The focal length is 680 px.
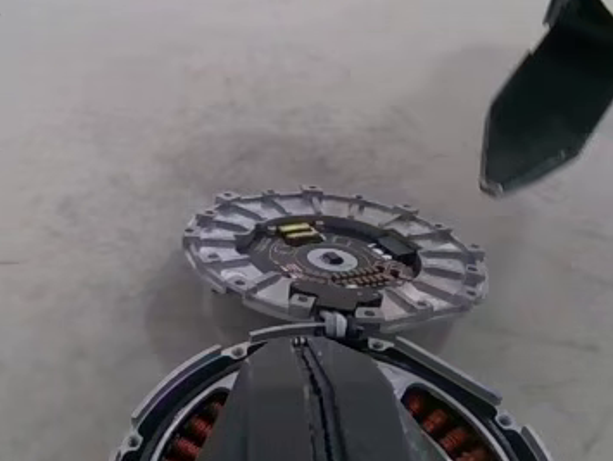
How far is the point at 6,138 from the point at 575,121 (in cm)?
20.4

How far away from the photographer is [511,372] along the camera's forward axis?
7.65 inches

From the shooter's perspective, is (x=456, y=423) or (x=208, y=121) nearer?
(x=456, y=423)

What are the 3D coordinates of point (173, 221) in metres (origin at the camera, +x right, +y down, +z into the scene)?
(-0.046, -0.003, 0.232)

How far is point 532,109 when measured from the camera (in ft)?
0.665

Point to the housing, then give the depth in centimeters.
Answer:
[463, 439], 14.2 centimeters

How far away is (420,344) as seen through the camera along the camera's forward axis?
0.651 feet

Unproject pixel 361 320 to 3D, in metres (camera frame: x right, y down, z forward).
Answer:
(0.013, 0.022, 0.168)

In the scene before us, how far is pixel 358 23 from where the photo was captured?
369 millimetres

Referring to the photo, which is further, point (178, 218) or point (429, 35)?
point (429, 35)

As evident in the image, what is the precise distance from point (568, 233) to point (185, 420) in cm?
15.9

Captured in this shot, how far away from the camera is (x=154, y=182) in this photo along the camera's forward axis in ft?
0.816

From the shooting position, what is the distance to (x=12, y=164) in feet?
0.826

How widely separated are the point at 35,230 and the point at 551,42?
173mm

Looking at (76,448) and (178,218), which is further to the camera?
(178,218)

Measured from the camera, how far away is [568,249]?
23.7 cm

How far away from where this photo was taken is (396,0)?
398mm

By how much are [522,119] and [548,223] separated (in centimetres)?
6.0
